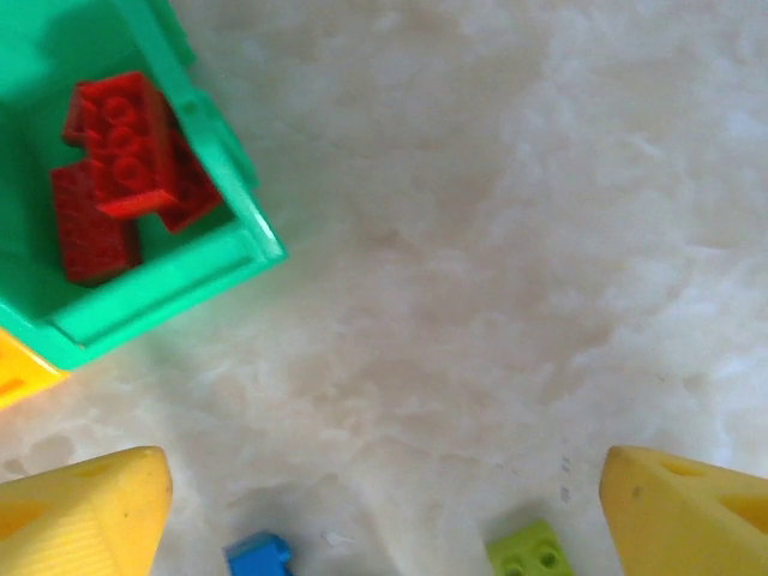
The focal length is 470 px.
Q1. how far is the green container seen at column 57, row 42 off the gripper centerline, left or right (millimeters)? Roughly is fine. Digits only. Use signs: + is right.
A1. -178

Q2. Based on the wrist camera image, which vertical direction must the end effector shift to point directly at the green container seen at column 57, row 42?
A2. up

Q3. Project the fingertip-to-red lego seen at column 124, row 108 vector onto the approach axis: how long is it (millimeters)? Roughly is fine. Digits only.
A3. 172

Q4. How far forward must the end effector still travel before its fingertips draw level with the green container seen at column 57, row 42 (millimeters)? Roughly is fine. Digits only.
A4. 220

Q5. Lining up with the red lego seen at column 124, row 108 — what's the left/right and up/down move for the gripper (millimeters)? Roughly is fine. Digits only. Positive means right and up.
A5. [-124, 55]

Q6. How far does the TCP still need to travel forward to reach the level of the orange-yellow container seen at column 28, row 375 (millimeters)? Roughly is fine. Digits only.
A6. 111

Q7. How much lateral travel brings the tool tip in line with the blue lego seen at column 262, row 555 (millimeters)? Roughly is fine. Digits only. Positive means right.
A7. -54

Q8. Must the jaws be moved left so they line up with the orange-yellow container seen at column 28, row 375? Yes or no?
A8. yes

